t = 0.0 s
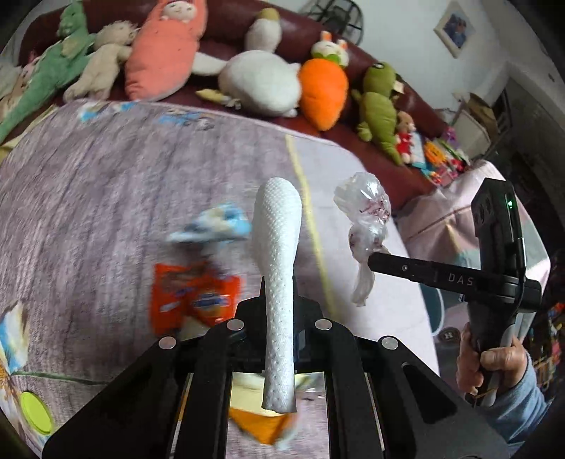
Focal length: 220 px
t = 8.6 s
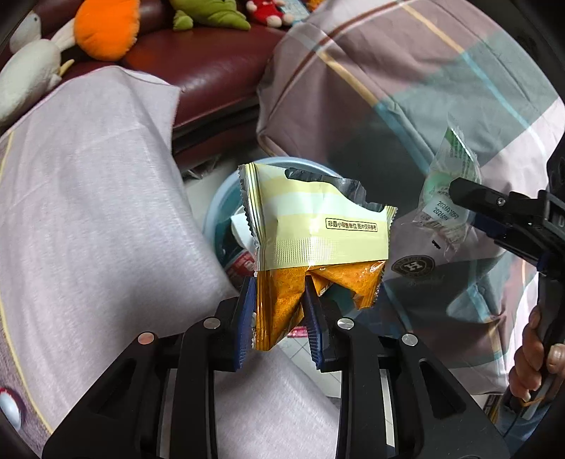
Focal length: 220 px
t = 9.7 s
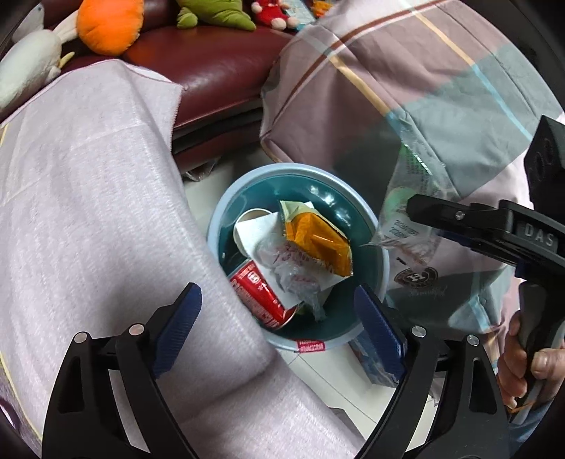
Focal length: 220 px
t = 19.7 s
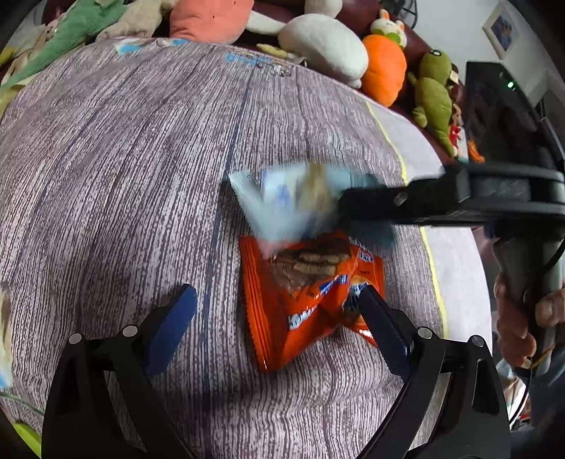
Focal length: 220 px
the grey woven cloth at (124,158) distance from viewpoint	5 inches
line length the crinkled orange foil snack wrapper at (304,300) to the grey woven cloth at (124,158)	6 inches
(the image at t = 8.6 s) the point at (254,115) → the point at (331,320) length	24 inches
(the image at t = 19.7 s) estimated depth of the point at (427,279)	8 inches
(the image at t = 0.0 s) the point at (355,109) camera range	37 inches
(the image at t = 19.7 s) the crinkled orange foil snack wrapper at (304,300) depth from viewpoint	4 inches
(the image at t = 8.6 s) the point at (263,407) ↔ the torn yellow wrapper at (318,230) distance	5 inches
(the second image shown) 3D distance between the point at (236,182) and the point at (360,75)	10 inches
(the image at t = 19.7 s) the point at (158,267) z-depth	4 inches
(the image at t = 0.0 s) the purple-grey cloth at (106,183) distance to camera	10 inches
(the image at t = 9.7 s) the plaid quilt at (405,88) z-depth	9 inches
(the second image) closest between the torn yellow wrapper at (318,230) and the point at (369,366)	The point at (369,366)
